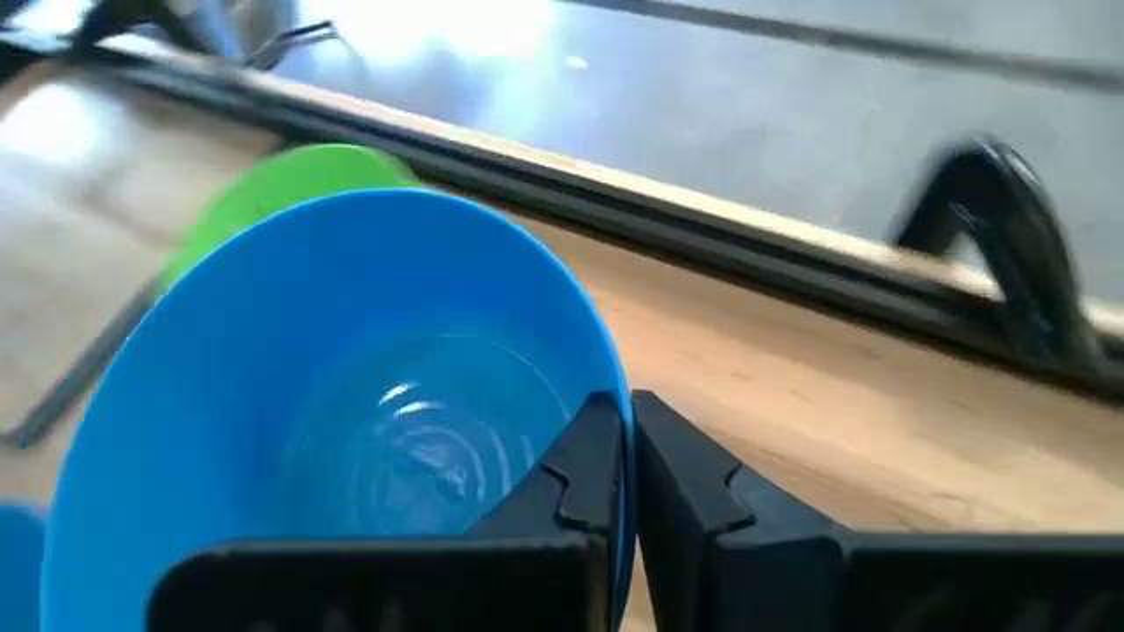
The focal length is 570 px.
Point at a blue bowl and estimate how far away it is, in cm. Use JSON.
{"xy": [348, 380], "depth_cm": 15.1}
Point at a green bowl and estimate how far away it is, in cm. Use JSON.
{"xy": [309, 172], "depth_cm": 28.6}
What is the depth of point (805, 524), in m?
0.059
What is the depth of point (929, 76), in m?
1.387
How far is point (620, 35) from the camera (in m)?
1.629
